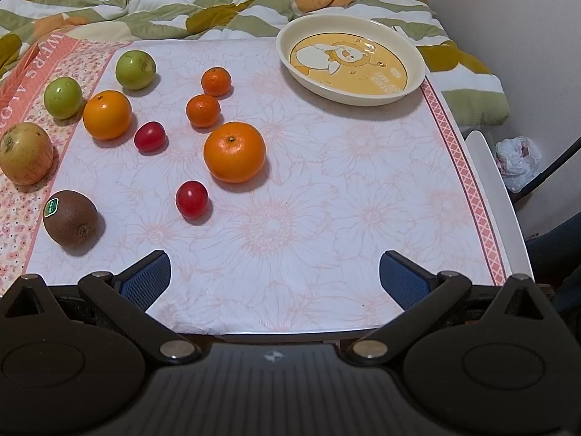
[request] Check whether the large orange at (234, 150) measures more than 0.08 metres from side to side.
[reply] no
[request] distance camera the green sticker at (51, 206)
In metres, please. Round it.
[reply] 0.25 metres
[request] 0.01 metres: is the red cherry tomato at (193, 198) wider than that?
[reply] yes
